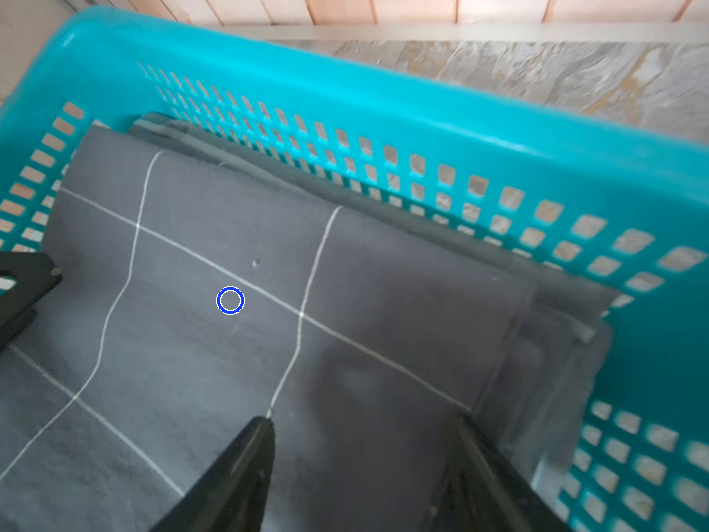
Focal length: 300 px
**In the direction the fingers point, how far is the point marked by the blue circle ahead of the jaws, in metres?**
roughly 0.040 meters

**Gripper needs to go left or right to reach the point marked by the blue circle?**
left

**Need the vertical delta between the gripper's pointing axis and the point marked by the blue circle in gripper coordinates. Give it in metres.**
up: 0.020 meters

